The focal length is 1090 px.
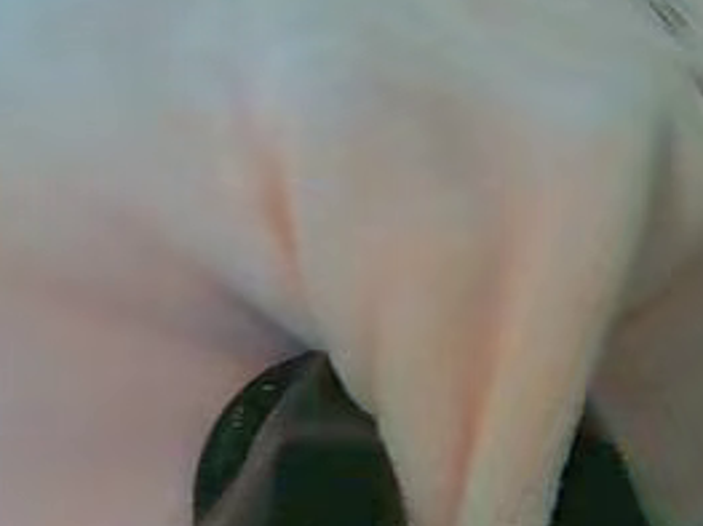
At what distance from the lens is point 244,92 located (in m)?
0.11

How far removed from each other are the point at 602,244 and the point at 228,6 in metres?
0.06

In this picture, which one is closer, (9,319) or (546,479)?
(546,479)

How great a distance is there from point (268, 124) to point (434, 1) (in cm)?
2.8

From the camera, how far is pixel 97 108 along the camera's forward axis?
0.12m

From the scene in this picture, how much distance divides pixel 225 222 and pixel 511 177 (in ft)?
0.11

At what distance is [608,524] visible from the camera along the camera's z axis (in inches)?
2.62

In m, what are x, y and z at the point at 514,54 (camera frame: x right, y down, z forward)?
(0.016, -0.020, 0.108)

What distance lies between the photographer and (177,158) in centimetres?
11.2

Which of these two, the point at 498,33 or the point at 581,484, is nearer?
the point at 581,484

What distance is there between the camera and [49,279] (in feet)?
0.37

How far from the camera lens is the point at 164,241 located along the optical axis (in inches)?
4.33

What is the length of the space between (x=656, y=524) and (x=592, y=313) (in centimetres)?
1.6

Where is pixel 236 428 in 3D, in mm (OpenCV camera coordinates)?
(-10, 14, 92)

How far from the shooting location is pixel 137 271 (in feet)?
0.36

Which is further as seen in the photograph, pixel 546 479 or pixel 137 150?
pixel 137 150

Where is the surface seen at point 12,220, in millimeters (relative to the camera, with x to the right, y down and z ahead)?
(-37, -5, 117)

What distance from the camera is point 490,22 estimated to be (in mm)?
118

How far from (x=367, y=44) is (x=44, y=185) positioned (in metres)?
0.04

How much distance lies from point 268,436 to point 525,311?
0.02 meters

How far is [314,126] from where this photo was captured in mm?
99
